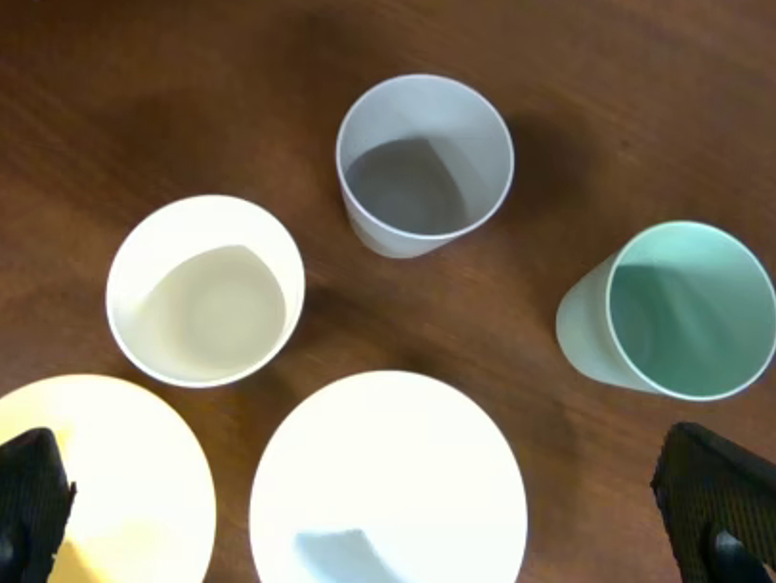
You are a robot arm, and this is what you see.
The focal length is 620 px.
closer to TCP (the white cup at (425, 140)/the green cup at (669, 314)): The white cup
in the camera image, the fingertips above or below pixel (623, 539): Above
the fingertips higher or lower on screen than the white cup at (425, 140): Lower
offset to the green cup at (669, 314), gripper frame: Right by 16.0 cm; down by 10.7 cm; forward by 20.7 cm
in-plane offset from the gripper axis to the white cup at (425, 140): Right by 3.0 cm; down by 2.3 cm
